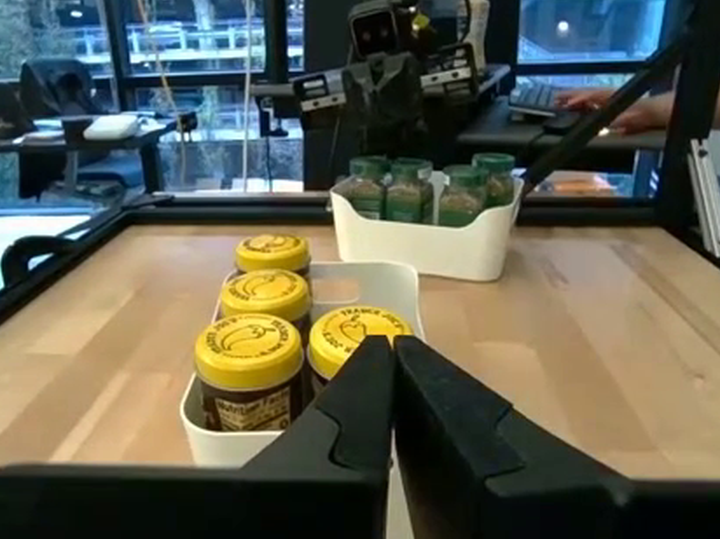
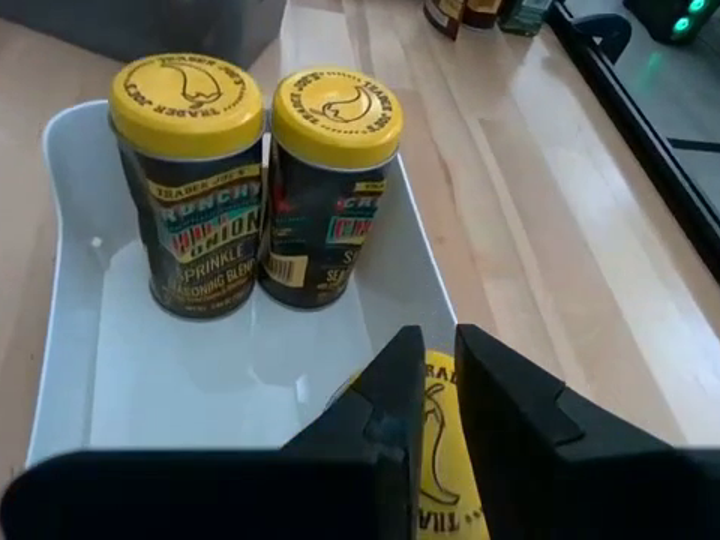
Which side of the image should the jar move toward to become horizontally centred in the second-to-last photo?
right
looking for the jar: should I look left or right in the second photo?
left
